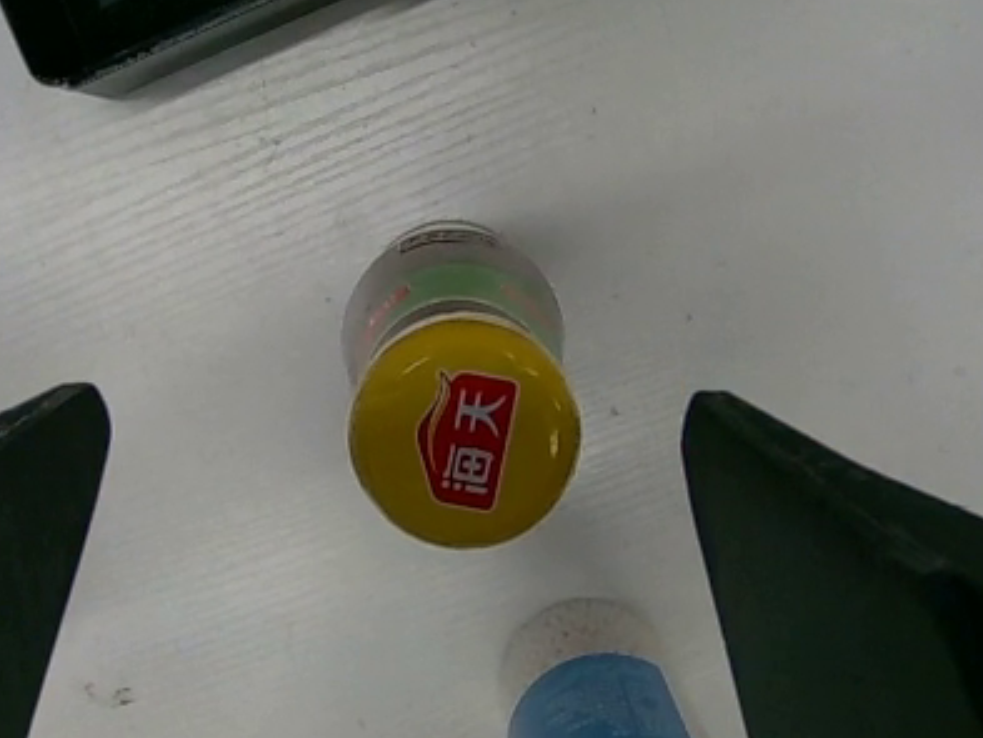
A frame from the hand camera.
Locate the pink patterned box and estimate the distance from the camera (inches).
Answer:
No pink patterned box in this image
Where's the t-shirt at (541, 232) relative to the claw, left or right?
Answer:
Not in view
Is the yellow cap at (463, 426) leftward or rightward of the gripper?
Answer:
right
